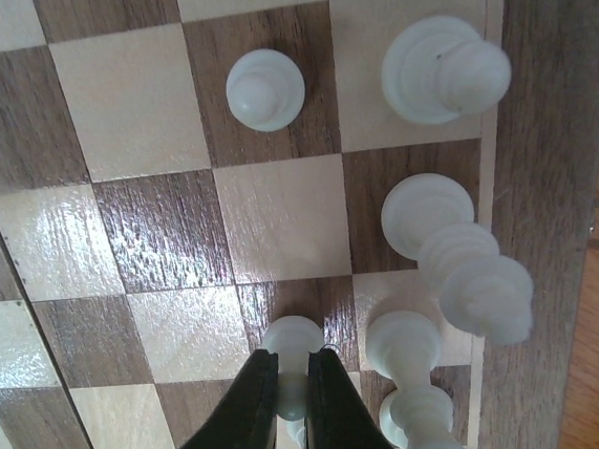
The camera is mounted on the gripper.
(1) Distance between the surface at 465,407 and the white pawn at pixel 294,337 please
No need to be exact. Tell me briefly.
Solution: approx 6 cm
(2) farther from camera: the surface at 200,34 or the surface at 557,359? Tell me briefly.
Solution: Probably the surface at 557,359.
(3) Which is further into the scene, the surface at 465,407 or the surface at 305,143? Tell me briefly.
Solution: The surface at 465,407.
(4) Please tell me the depth of the white pawn at pixel 294,337 as seen from the camera. No need to be exact. Tell me briefly.
Solution: Approximately 10 cm.
(5) Which of these two is further from the camera: the surface at 373,369, the surface at 133,4? Tell me briefly.
Solution: Looks like the surface at 373,369.
(6) Can you measure the surface at 106,131 to the surface at 305,143? No need to be exact. Tell me briefly.
Solution: Straight line: 5 cm.
